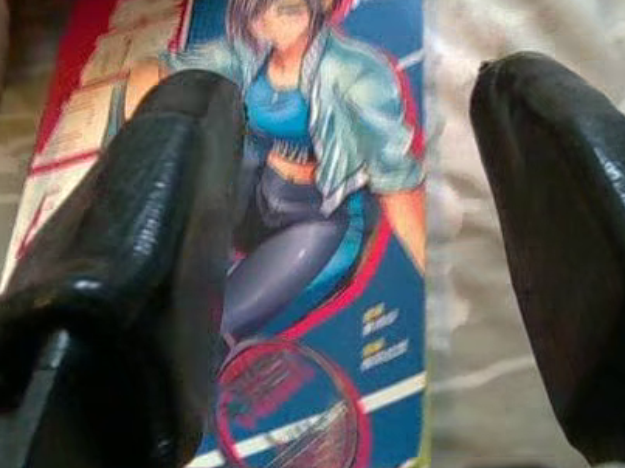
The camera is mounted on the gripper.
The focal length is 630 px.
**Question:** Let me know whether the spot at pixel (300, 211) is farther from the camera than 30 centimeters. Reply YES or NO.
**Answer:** NO

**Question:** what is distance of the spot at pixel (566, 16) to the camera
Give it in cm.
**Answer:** roughly 23.1 centimeters

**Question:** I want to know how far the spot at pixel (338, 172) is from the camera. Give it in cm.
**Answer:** roughly 21.6 centimeters

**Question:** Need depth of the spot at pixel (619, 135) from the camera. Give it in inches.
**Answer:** roughly 2.5 inches

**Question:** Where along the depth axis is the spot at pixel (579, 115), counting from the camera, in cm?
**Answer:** roughly 6.8 centimeters

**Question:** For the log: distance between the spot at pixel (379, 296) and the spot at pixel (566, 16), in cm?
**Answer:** roughly 13.5 centimeters

